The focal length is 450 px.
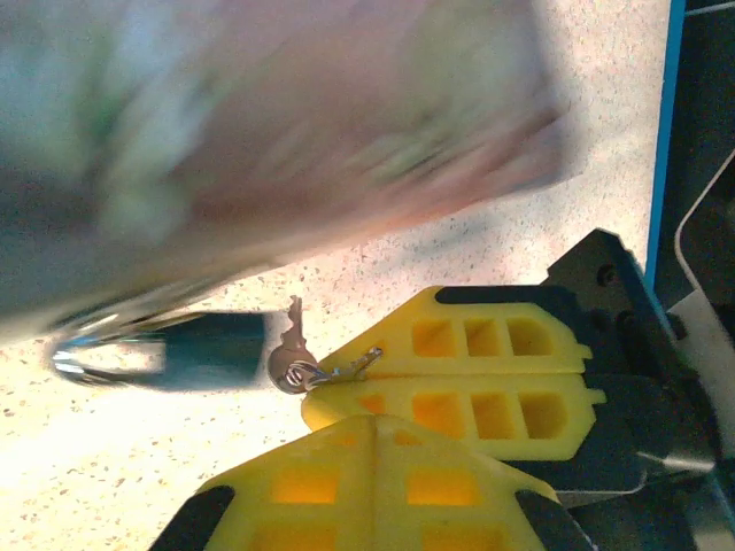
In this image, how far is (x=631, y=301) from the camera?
12.2 cm

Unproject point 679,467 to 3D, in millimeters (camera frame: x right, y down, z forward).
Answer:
(70, 43, 99)

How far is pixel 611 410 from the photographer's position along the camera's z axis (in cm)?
10.1

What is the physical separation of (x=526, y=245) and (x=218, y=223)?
0.267m

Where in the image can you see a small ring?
[288,372]

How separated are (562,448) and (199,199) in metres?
0.156

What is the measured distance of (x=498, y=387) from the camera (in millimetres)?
102

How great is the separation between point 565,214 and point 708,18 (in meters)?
0.319

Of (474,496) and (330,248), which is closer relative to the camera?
(474,496)

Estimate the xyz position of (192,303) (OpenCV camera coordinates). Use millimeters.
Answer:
(-78, 13, 198)

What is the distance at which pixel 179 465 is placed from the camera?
8.36 inches

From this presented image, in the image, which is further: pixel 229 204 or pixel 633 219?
pixel 633 219

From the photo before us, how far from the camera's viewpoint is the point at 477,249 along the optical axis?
0.328 metres

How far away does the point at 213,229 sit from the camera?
0.189 meters

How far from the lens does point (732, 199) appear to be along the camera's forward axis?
91mm

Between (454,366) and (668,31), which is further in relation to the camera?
(668,31)

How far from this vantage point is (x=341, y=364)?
0.340 ft

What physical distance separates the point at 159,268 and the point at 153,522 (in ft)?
0.410
